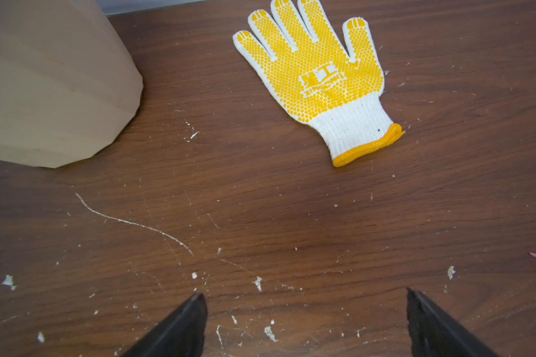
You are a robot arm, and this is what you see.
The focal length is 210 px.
how much further forward from the gripper tips to the yellow-dotted glove
1) 9.2 cm
2) 4.5 cm
3) 18.7 cm
4) 2.2 cm
3
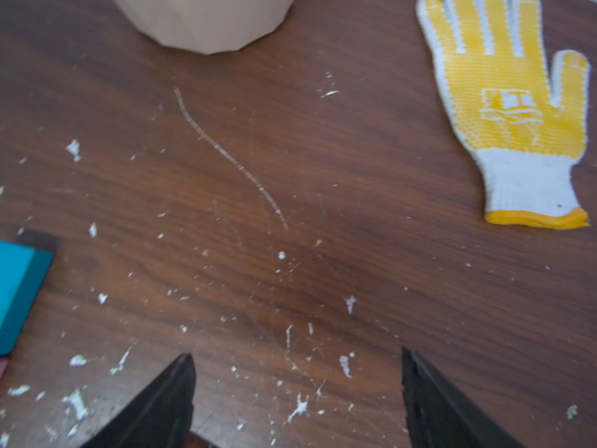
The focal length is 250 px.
how much further forward from the gripper tips to the yellow glove
1) 10.7 cm
2) 23.4 cm
3) 15.8 cm
3
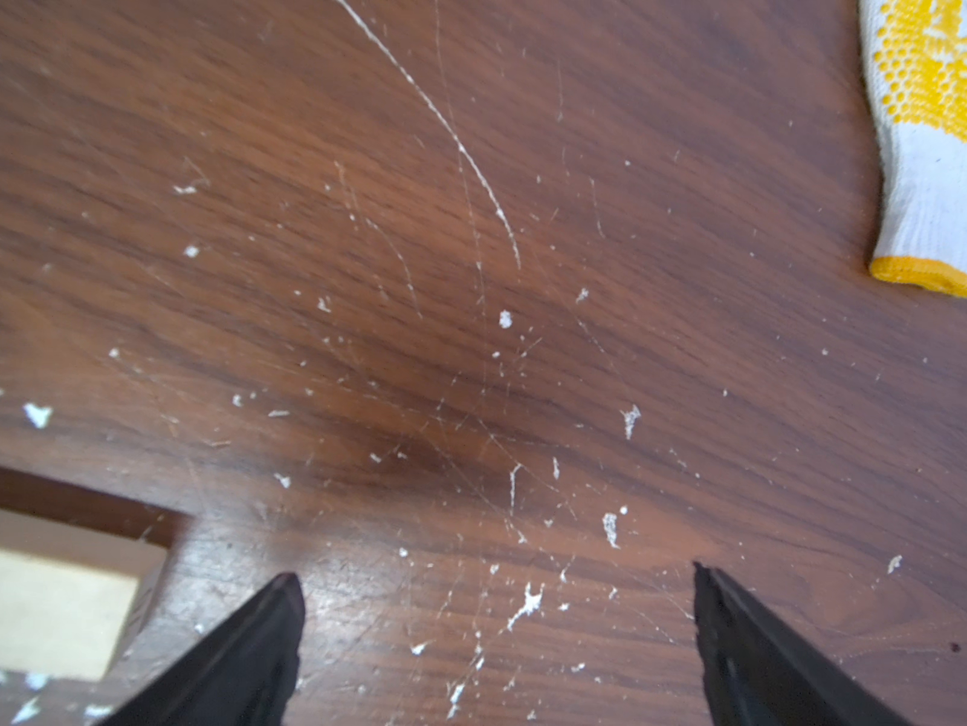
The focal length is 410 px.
how much further forward from the gripper tips to the knit glove
1) 13.5 cm
2) 9.0 cm
1
